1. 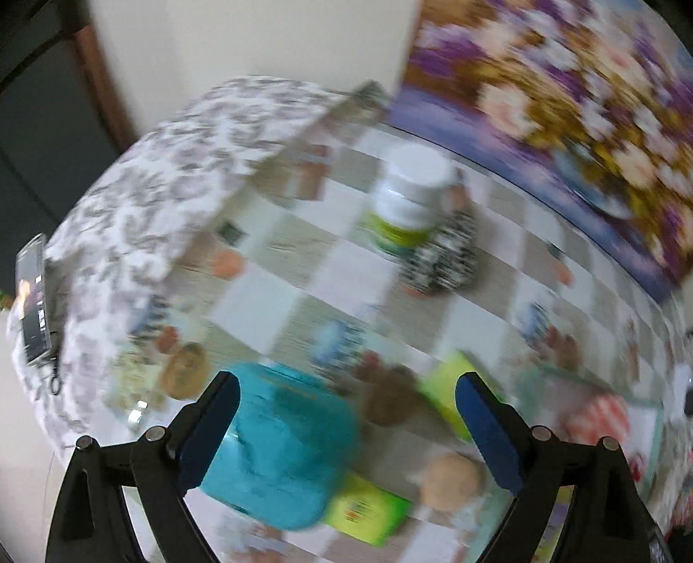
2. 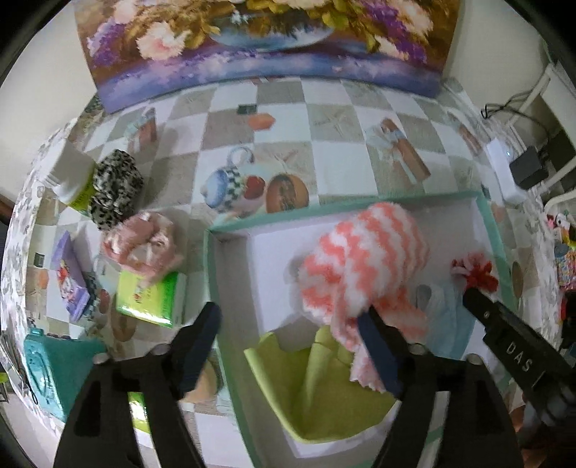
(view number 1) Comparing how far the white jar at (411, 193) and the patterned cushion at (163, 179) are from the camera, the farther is the patterned cushion.
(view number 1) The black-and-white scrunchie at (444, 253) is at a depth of 217 millimeters.
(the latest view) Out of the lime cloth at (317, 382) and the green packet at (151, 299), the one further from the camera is the green packet.
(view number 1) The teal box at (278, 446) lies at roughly 114 millimeters from the camera.
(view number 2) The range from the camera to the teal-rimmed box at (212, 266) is 159 millimeters.
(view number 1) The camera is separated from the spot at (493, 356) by 227 millimeters.
